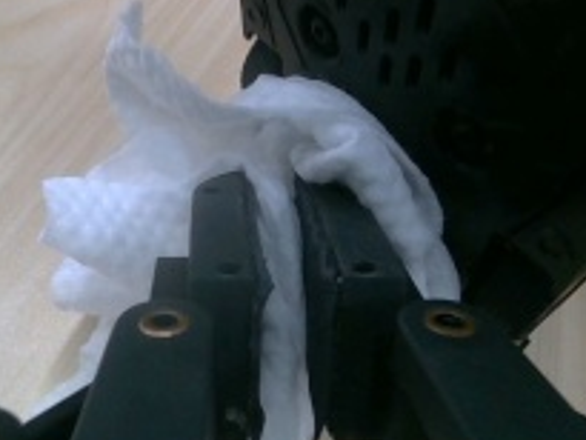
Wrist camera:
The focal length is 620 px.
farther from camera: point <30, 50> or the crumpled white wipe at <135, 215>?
point <30, 50>

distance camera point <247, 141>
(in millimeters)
101

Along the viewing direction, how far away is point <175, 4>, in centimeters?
24.5

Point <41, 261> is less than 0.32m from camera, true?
Yes

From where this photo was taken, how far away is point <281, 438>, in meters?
0.092

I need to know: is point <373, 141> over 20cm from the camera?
No

